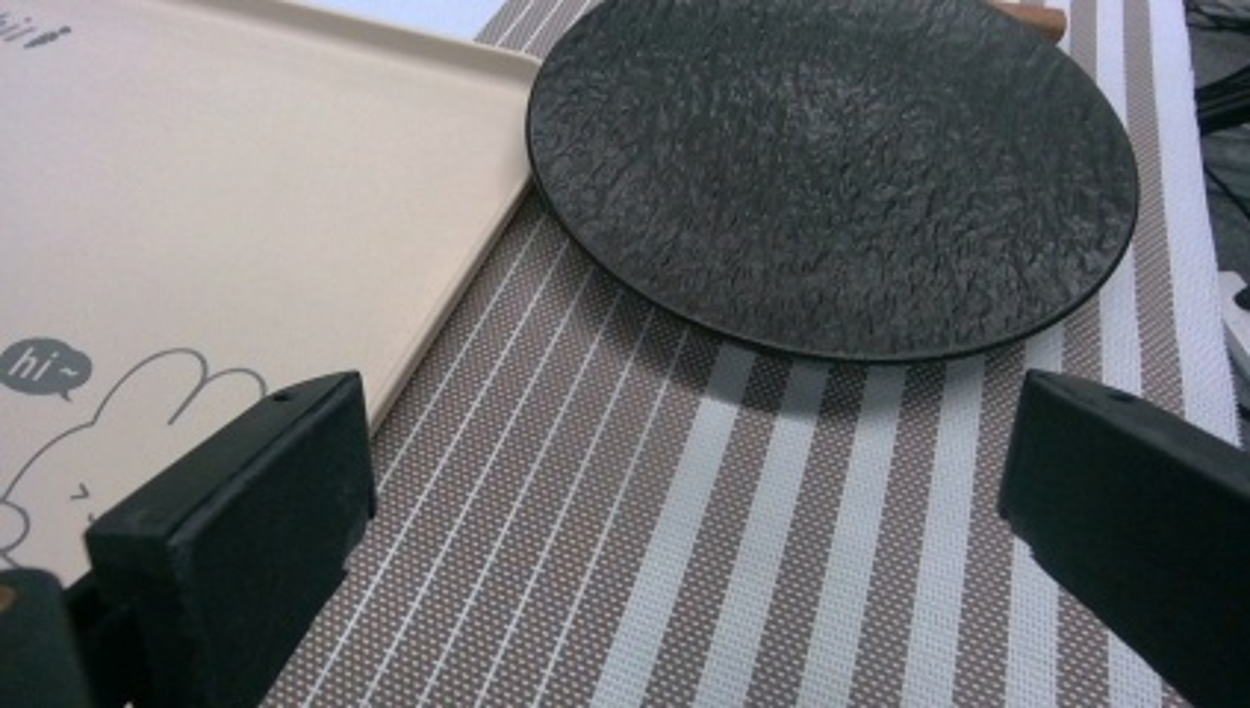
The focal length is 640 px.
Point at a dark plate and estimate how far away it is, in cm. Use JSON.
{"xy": [838, 169], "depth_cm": 23.2}
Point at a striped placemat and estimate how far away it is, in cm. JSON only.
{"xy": [688, 523], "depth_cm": 17.4}
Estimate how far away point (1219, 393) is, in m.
0.20
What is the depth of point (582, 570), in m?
0.17
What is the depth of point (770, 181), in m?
0.23
